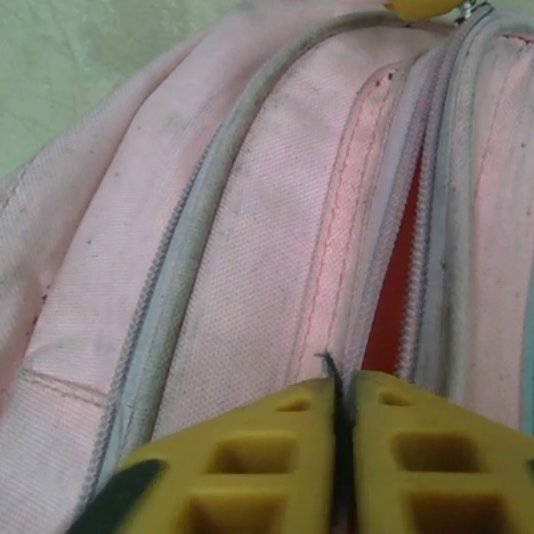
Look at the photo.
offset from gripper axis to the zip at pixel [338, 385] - left by 0.001 m / up by 0.009 m
